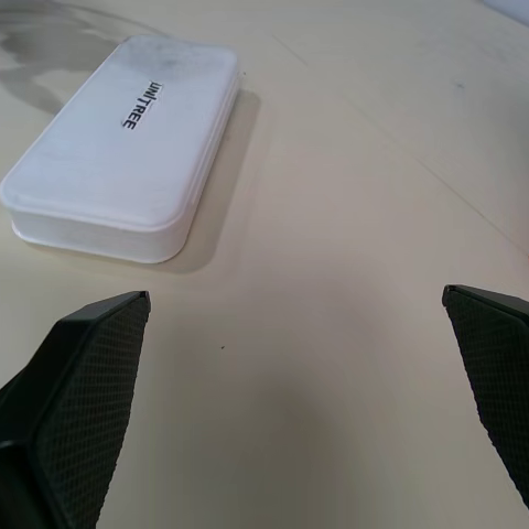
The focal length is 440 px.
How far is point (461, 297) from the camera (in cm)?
9.4
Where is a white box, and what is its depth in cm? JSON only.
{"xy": [109, 182], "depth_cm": 18.1}
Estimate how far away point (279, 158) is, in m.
0.258
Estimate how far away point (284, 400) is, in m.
0.159
